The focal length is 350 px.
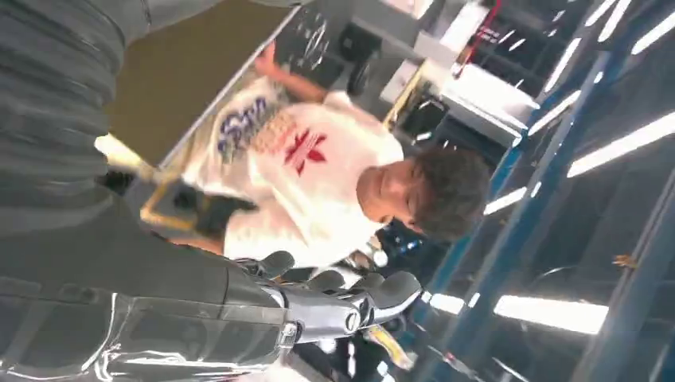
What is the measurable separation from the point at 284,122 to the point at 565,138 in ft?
11.91

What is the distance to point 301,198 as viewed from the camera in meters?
0.84

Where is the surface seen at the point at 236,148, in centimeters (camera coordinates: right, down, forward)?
(-27.2, -12.0, 91.8)

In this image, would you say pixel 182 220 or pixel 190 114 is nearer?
pixel 190 114

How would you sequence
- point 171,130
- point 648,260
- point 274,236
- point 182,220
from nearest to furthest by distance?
1. point 171,130
2. point 274,236
3. point 648,260
4. point 182,220

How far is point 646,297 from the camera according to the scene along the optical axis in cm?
170.9

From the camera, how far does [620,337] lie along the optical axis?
1.67 meters

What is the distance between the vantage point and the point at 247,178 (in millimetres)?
899

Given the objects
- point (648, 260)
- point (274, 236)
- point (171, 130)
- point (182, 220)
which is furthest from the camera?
point (182, 220)

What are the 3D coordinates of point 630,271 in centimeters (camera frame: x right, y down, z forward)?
(152.9, 41.1, 178.9)

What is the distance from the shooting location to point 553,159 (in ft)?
11.55

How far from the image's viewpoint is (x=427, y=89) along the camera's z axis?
286.2 cm

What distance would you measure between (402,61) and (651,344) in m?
2.21

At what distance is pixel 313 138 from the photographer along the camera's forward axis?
0.88 m

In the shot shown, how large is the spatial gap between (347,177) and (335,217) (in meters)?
0.10

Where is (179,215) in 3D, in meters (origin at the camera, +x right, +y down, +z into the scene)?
(-1.035, 0.141, 2.229)

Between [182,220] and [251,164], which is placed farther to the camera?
[182,220]

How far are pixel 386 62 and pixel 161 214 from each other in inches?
74.37

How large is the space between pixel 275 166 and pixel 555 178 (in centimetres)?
354.9

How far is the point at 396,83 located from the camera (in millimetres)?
2555

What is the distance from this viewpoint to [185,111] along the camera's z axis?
0.26m

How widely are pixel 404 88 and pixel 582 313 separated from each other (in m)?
1.82

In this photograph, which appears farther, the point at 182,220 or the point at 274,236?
the point at 182,220
